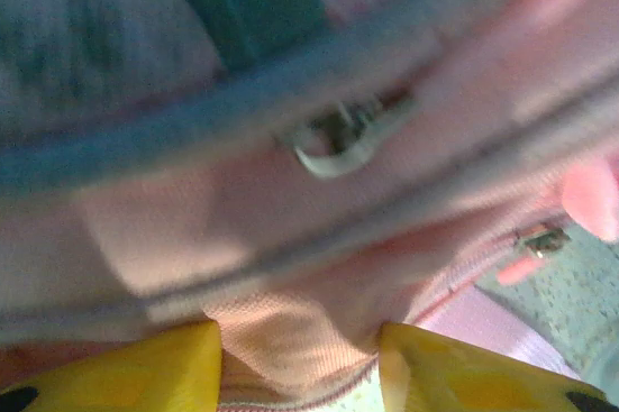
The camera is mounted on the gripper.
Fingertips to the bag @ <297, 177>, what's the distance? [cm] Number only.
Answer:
3.8
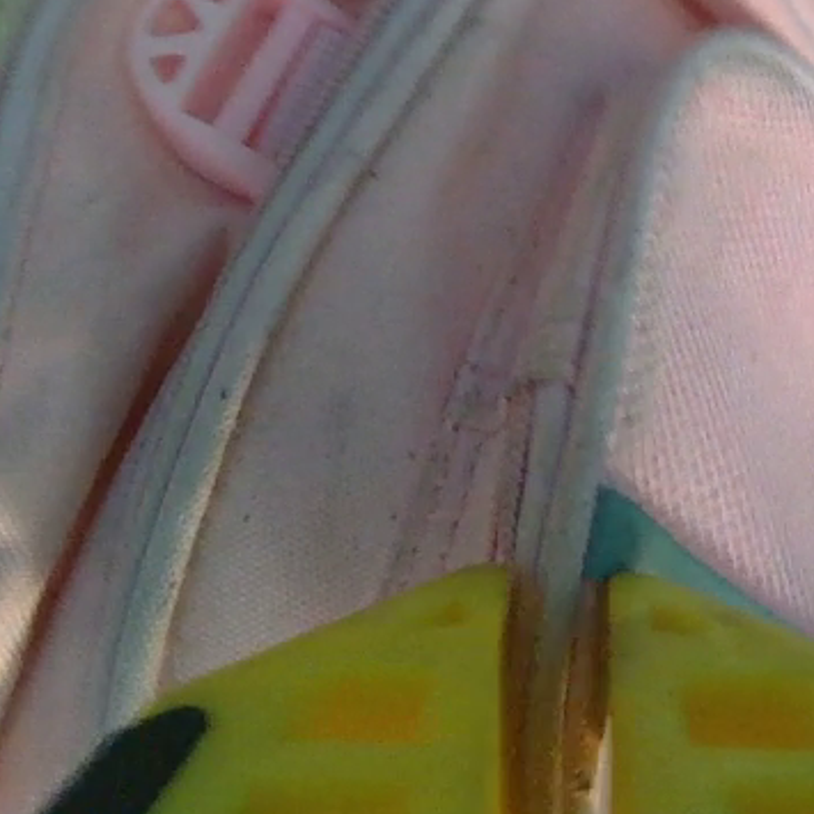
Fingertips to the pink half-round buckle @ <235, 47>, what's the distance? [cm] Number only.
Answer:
11.4
